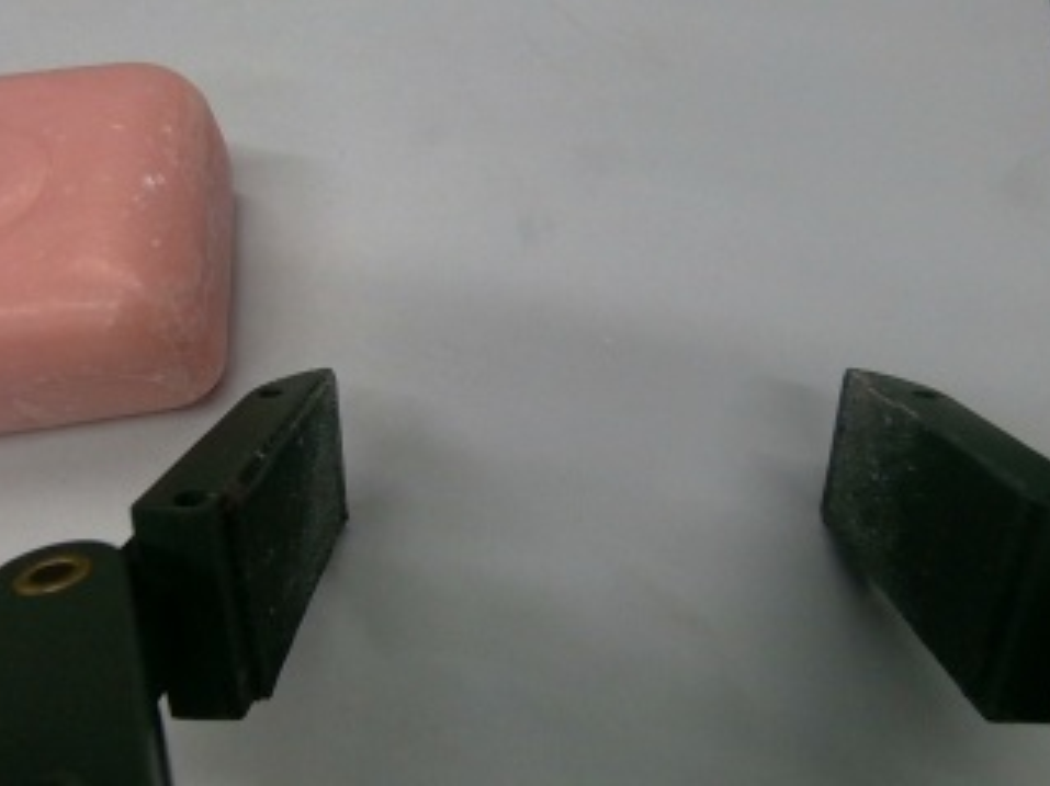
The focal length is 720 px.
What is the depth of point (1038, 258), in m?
0.129
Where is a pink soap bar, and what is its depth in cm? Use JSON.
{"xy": [31, 189], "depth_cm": 9.7}
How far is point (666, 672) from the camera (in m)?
0.096
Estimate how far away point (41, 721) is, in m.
0.046
